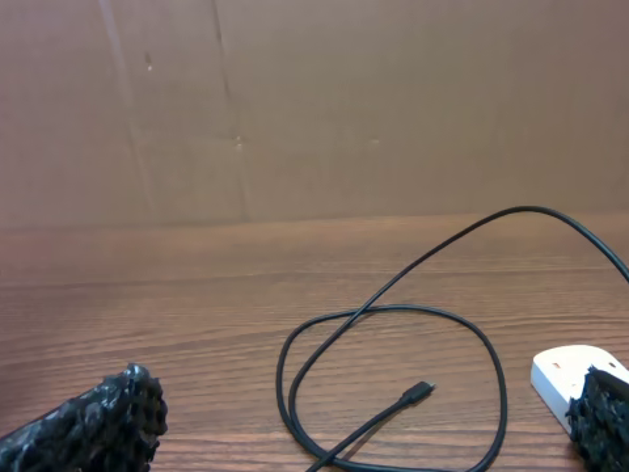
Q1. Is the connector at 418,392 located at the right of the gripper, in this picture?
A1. yes

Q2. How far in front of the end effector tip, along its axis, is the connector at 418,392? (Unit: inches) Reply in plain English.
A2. Looks like 6.7 in.

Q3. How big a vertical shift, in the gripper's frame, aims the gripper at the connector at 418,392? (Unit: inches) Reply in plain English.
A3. Shift 6.7 in down to line up.

